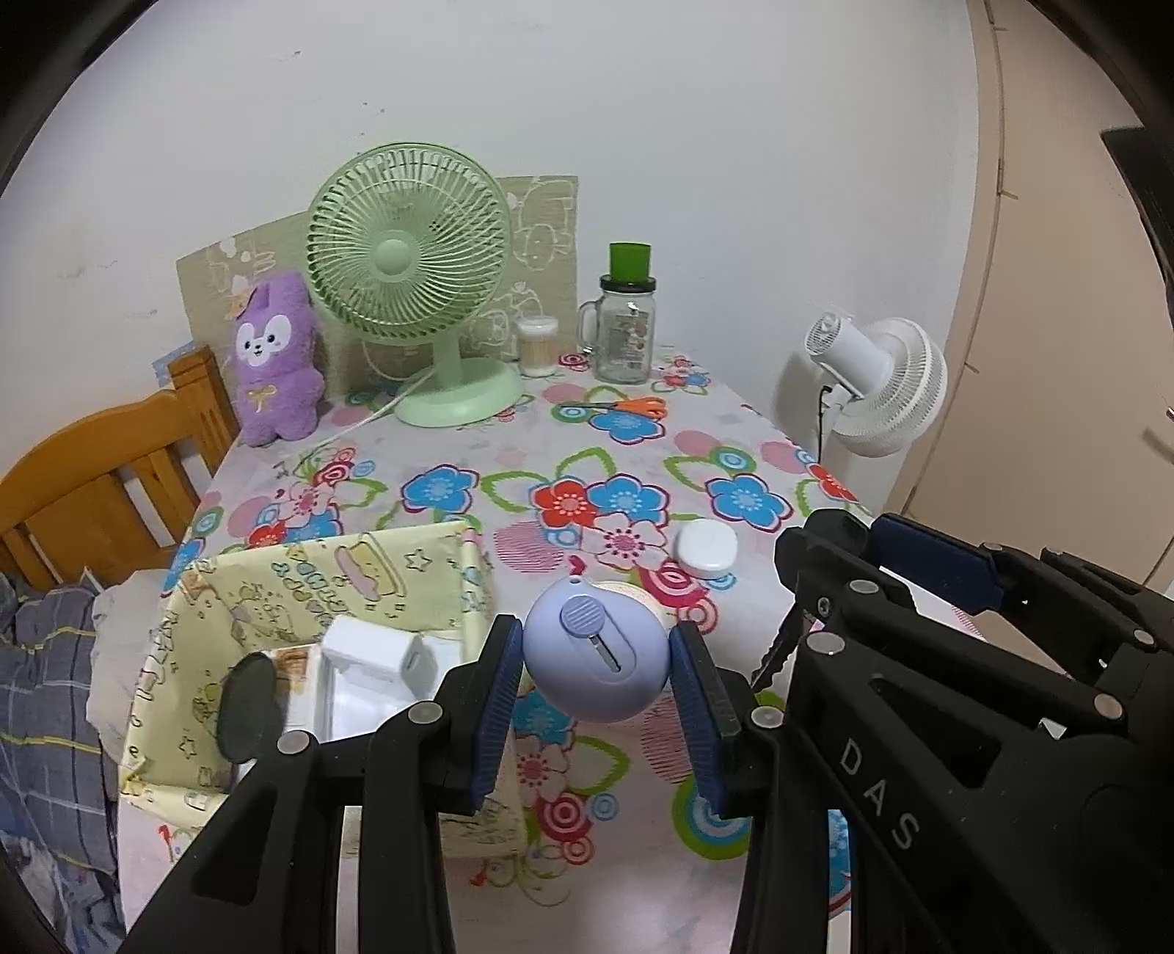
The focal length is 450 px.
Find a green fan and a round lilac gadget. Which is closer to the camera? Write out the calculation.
Green fan: at (409, 227), depth ≈ 32.3 cm
Round lilac gadget: at (593, 647), depth ≈ 11.3 cm
Depths: 11.3 < 32.3
Closer to the camera: round lilac gadget
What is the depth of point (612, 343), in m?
0.558
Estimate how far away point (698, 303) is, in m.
0.701
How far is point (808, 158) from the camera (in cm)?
55.1
